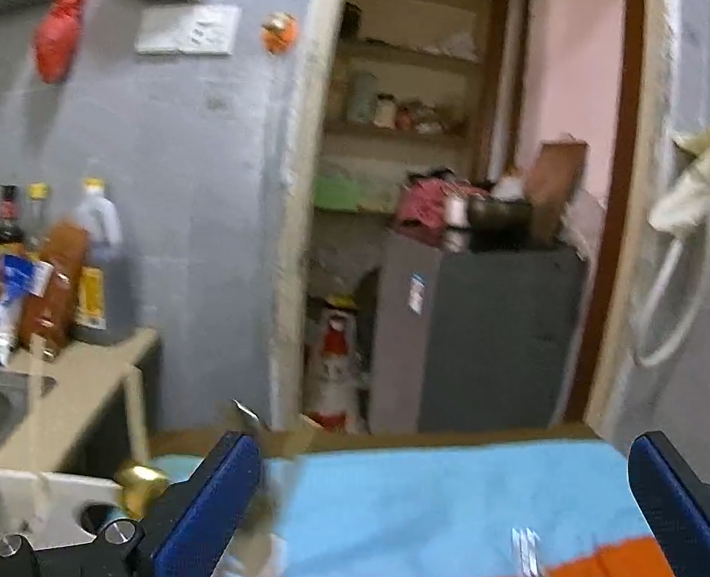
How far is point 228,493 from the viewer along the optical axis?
0.316 feet

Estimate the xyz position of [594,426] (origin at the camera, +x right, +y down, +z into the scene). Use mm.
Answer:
(556, 328, 929)

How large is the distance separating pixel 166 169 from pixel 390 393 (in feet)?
3.526

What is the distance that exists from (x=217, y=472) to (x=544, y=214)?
142.6 cm

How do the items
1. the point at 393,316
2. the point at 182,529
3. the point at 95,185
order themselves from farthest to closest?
the point at 393,316 → the point at 95,185 → the point at 182,529

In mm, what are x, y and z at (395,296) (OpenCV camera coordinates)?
(129, 25, 1459)

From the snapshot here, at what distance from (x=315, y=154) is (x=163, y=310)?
0.368m

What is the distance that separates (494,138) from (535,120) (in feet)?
0.975

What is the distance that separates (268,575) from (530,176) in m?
1.592

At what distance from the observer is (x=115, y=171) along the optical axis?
67.3 centimetres

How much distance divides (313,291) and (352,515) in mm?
1694

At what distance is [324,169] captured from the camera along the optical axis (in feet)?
6.671

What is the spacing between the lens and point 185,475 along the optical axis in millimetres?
350

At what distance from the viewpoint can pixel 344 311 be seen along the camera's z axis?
1868 mm

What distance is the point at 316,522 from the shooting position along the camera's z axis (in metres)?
0.318

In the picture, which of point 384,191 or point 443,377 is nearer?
point 443,377

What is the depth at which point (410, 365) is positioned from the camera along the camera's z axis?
1.318m

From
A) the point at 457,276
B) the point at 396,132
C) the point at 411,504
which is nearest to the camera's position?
the point at 411,504

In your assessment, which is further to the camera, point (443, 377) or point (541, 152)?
point (541, 152)

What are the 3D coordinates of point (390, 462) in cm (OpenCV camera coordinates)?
(2.9, 15.8, 39.1)

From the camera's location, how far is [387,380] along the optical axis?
152.5 cm

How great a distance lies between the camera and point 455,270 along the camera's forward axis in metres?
1.154
